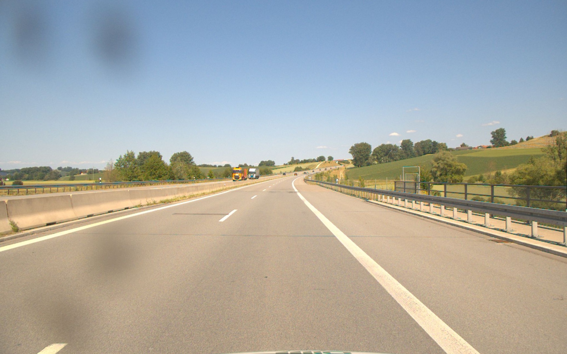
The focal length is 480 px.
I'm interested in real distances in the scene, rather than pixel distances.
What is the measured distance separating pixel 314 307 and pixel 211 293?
1.46 meters

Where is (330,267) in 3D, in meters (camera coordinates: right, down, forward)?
(0.73, 1.54, 8.24)

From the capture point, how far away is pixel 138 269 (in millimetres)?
7850

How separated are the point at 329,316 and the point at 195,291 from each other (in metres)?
2.03

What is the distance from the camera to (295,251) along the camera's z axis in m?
9.93

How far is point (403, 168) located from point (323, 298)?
1000 inches

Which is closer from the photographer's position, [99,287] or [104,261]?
[99,287]

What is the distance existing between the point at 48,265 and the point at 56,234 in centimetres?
468

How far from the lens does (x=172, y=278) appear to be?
7.19 meters

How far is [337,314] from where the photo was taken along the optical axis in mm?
5368

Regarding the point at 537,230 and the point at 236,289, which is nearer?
the point at 236,289

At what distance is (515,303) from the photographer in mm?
5941

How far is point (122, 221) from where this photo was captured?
16237 mm

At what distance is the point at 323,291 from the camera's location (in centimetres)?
645

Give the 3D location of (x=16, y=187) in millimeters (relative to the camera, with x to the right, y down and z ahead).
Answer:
(-21467, 982, 37629)

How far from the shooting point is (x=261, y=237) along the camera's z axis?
12153mm

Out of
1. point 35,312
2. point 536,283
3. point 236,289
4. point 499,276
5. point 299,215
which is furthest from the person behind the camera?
point 299,215

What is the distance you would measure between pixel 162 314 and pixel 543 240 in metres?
9.33

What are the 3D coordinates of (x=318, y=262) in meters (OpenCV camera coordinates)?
(0.55, 1.53, 8.62)

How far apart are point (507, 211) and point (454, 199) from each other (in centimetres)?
382

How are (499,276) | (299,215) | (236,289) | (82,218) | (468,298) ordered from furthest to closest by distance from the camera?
(299,215)
(82,218)
(499,276)
(236,289)
(468,298)

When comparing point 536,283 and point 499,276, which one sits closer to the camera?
point 536,283

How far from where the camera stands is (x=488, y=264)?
28.2 feet
